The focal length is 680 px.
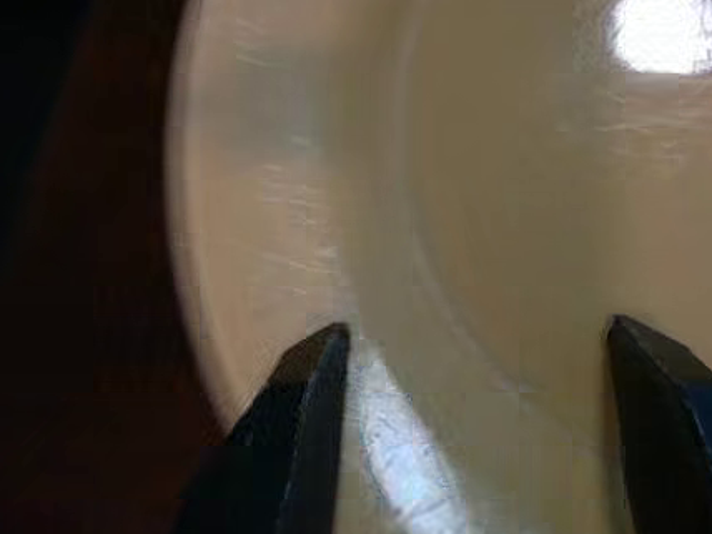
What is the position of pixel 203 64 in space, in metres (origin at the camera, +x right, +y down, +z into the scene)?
(-0.024, -0.032, 0.108)

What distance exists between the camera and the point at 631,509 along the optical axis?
0.095 m

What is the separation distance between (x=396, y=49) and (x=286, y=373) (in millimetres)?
62

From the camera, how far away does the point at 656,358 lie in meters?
0.091

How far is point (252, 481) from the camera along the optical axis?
0.074 m

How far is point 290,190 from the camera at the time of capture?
0.363ft

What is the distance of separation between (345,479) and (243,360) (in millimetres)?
22

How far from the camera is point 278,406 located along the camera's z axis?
8.4cm

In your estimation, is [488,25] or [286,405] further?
[488,25]

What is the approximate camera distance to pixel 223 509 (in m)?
0.072

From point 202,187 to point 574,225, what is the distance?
6.1cm

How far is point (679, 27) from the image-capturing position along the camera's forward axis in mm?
109

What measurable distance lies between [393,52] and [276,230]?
0.039 metres

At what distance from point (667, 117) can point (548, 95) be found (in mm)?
21

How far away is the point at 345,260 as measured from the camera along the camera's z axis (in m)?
0.114

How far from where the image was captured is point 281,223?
10.9 cm

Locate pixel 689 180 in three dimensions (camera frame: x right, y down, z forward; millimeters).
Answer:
(57, -15, 111)

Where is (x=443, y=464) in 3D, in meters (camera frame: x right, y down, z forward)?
(0.013, 0.030, 0.104)

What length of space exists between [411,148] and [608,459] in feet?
0.203
